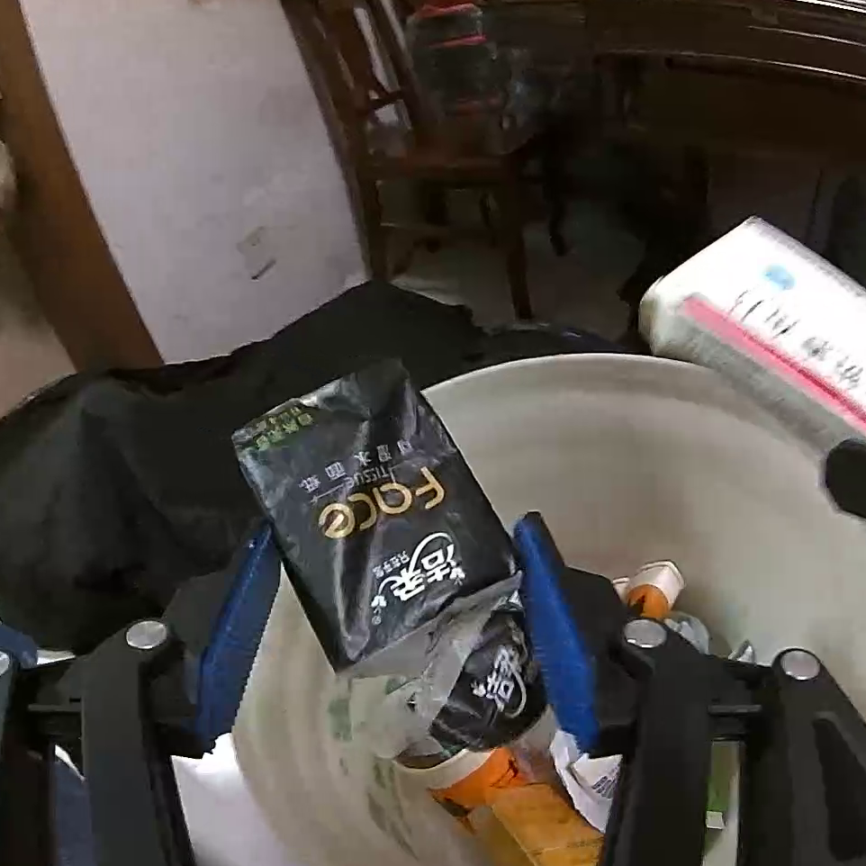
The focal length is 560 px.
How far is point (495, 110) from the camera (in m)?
1.390
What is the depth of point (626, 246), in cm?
137.1
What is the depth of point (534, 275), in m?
1.388
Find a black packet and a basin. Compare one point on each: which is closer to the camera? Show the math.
Black packet: pixel (371, 525), depth ≈ 10.8 cm
Basin: pixel (803, 489), depth ≈ 18.7 cm
Compare the depths: 10.8 < 18.7
Closer to the camera: black packet
